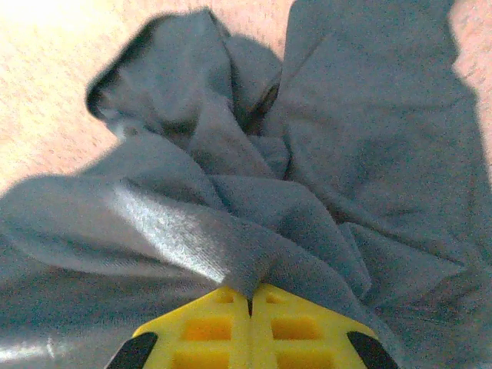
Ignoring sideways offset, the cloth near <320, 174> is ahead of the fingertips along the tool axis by 87 mm.
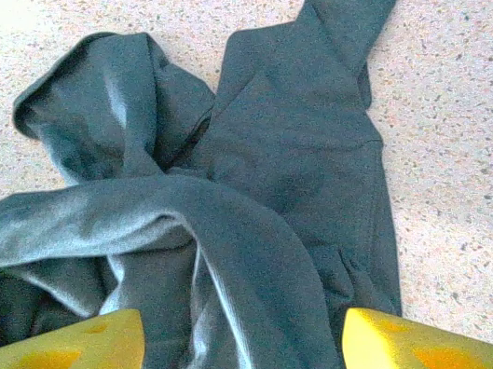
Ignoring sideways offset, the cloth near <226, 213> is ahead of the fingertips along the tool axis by 62 mm.
